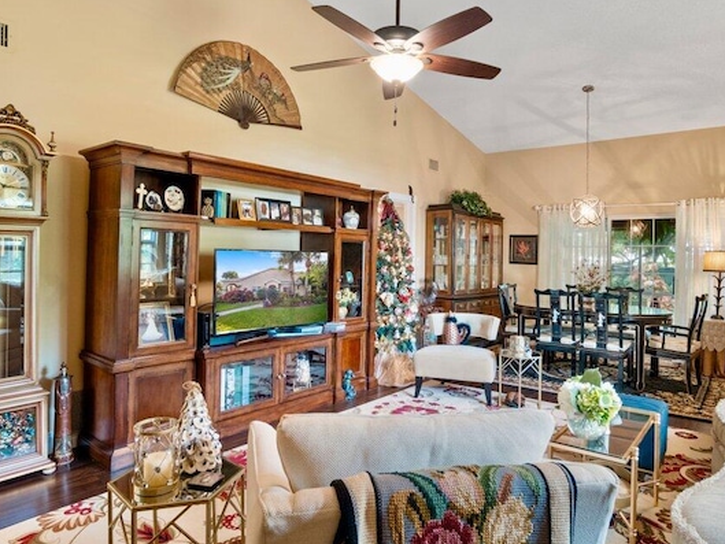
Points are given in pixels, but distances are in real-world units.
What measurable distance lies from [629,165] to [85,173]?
21.8 ft

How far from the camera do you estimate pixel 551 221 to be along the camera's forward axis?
731 cm

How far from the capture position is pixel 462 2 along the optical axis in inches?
169

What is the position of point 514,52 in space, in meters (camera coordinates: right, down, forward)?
(1.63, -2.34, 4.97)

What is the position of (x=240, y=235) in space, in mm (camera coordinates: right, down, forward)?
(-1109, -339, 4401)

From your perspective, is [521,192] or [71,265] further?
[521,192]

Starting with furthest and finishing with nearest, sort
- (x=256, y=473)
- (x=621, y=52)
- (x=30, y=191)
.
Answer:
(x=621, y=52) > (x=30, y=191) > (x=256, y=473)

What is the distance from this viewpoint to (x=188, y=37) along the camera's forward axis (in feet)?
13.1

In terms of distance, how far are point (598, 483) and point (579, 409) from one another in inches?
48.0

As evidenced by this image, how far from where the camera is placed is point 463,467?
1.25 metres

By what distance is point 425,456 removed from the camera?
1344mm

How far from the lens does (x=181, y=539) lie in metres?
2.42

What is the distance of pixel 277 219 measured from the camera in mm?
4300

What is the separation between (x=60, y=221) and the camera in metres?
3.41

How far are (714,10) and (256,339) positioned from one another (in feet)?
15.6

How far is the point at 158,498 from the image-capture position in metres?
1.69

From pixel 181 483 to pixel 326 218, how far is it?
330cm

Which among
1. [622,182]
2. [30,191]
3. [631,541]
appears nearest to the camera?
[631,541]

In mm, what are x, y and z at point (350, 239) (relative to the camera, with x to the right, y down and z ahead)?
(-120, -337, 4870)

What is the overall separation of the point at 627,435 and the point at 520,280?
17.8 feet

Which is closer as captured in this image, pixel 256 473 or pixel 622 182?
pixel 256 473

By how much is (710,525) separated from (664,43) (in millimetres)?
4463
